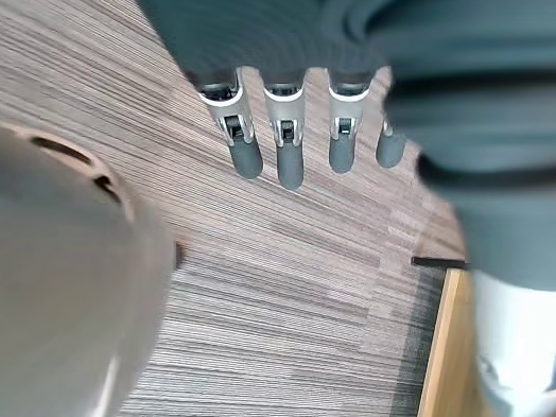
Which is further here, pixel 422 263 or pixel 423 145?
pixel 422 263

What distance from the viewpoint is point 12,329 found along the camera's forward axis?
11.9 cm

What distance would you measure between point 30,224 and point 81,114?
41.5 cm

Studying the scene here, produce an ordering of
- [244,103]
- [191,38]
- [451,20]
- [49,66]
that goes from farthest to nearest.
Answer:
[49,66]
[244,103]
[191,38]
[451,20]

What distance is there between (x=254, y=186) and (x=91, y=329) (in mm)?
462

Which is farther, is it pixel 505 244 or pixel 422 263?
pixel 422 263

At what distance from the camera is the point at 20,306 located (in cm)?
12.4

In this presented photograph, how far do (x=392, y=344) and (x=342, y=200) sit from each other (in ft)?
1.240

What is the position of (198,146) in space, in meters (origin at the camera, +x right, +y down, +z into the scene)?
(-0.131, -0.103, 0.558)

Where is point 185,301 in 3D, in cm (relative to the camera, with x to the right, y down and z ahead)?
(-15.3, 15.5, 53.5)

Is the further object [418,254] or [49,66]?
[418,254]

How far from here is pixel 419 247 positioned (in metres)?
0.800

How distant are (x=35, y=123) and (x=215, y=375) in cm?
46.4

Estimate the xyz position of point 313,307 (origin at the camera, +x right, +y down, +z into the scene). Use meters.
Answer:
(0.075, 0.205, 0.649)

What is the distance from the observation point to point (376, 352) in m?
0.717

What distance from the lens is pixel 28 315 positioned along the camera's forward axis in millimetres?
126

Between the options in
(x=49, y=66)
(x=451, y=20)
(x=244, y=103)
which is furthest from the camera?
(x=49, y=66)

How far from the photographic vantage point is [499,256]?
5.7 cm

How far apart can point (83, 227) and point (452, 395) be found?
0.741m

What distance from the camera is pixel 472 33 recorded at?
4.0 centimetres

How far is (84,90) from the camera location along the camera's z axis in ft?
1.605

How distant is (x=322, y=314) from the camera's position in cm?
65.8

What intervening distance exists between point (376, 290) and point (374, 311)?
50mm
